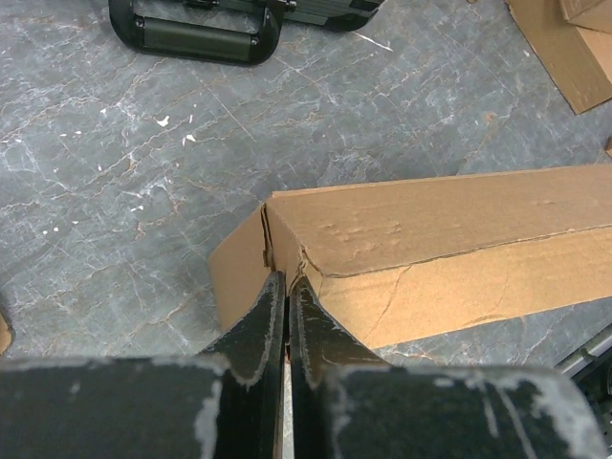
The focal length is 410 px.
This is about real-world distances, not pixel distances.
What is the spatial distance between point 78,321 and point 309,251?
0.23 metres

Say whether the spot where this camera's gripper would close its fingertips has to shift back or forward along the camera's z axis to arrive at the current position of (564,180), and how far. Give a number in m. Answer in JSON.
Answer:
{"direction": "forward", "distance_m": 0.056}

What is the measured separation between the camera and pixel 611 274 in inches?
8.53

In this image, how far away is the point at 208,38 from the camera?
343 mm

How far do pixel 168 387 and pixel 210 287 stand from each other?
299 mm

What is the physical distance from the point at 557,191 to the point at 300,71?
27.0 centimetres

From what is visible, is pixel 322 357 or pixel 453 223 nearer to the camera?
pixel 322 357

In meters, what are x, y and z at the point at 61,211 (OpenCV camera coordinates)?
(-0.179, -0.013, 0.296)

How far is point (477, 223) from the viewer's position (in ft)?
0.54

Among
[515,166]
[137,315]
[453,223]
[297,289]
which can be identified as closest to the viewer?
[297,289]

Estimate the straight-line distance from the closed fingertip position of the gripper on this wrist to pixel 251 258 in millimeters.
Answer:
37

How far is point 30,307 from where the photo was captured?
276 millimetres

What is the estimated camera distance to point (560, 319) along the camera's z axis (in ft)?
1.45

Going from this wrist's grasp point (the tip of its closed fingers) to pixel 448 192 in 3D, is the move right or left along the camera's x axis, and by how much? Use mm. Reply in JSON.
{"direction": "right", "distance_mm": 68}

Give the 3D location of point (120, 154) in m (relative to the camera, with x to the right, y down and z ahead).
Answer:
(-0.146, -0.059, 0.319)

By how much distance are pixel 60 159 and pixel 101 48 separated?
10.2cm

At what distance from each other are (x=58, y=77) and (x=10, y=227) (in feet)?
0.40

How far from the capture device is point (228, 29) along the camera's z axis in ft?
1.24

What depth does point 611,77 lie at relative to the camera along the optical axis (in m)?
0.48

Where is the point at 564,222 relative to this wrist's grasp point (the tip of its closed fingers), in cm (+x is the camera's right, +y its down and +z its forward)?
(11.5, -2.2, 2.7)

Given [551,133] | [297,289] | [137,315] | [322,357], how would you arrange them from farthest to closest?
[551,133]
[137,315]
[297,289]
[322,357]

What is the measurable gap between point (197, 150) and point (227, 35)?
10.1 cm

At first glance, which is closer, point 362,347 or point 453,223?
point 362,347

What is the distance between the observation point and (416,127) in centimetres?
43.0

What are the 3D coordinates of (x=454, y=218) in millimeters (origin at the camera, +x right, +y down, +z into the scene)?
(59, -4, 166)

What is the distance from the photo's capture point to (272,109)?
1.232 feet
